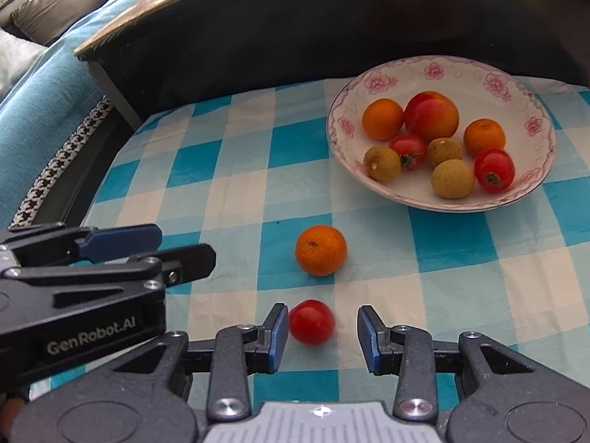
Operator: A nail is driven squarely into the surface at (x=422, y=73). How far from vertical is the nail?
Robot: 46 degrees
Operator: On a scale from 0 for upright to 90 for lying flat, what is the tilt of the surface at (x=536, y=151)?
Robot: 39 degrees
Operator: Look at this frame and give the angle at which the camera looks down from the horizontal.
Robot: 54 degrees
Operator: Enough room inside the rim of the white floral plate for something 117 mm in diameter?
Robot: yes
